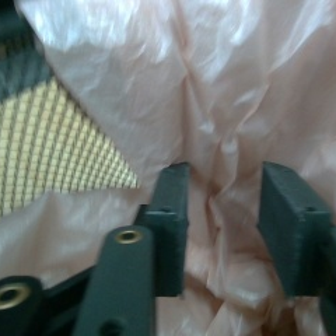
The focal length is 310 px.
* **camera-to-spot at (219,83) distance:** 9.1 cm.
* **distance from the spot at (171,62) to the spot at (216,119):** 2.2 cm.
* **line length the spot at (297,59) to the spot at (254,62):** 1.2 cm.
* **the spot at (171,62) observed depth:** 9.2 cm.
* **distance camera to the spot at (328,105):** 8.6 cm.
